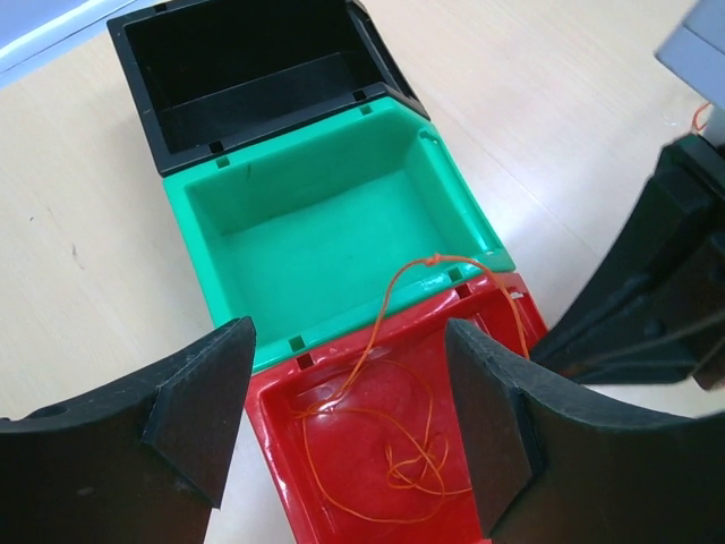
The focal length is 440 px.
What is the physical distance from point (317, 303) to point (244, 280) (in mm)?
53

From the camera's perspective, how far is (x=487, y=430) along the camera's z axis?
106 mm

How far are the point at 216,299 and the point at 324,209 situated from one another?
123 millimetres

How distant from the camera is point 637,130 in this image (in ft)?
1.18

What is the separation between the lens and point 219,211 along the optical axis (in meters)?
0.28

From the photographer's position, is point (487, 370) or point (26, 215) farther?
point (26, 215)

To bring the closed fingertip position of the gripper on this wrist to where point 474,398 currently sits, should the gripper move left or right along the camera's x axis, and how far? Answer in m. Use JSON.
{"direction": "right", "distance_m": 0.035}

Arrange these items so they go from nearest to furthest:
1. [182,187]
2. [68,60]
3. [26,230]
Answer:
[182,187]
[26,230]
[68,60]

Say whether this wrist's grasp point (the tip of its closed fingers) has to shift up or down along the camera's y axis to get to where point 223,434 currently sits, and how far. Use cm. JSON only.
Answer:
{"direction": "down", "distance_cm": 2.7}

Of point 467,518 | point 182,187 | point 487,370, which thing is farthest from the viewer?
point 467,518

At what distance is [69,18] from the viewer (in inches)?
14.60

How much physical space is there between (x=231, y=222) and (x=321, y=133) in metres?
0.09

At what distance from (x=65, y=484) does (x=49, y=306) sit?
0.968 feet

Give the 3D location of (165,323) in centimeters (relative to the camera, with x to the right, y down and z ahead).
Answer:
(-13.4, 3.0, 29.7)

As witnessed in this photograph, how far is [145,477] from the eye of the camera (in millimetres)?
80

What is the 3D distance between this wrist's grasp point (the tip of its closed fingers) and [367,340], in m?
0.07

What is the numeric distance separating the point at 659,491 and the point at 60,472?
0.07m

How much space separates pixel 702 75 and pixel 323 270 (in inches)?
9.18

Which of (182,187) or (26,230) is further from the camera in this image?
(26,230)

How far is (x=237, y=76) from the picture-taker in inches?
13.18

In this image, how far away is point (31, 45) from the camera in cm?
36.4

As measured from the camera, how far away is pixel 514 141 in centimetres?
35.2

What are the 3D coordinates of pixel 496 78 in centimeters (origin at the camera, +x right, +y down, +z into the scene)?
(11.0, -16.7, 37.0)

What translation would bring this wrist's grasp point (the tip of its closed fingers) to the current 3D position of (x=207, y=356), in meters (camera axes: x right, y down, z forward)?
(-0.034, 0.003, -0.038)

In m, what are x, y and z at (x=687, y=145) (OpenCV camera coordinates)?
(0.113, -0.047, 0.154)

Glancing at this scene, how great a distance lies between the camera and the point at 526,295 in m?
0.27
